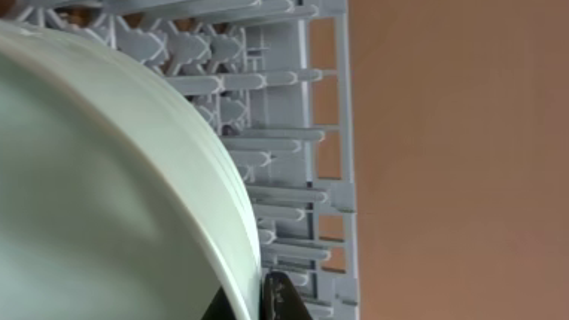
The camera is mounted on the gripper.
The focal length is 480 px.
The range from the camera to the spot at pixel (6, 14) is 9.2 inches.
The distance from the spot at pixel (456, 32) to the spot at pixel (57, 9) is 16.1 inches.
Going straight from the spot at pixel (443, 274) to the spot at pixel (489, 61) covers 9.7 inches.
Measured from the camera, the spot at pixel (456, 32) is 20.4 inches away.
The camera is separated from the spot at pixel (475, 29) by 20.1 inches.
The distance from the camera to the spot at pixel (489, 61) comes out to 20.2 inches.
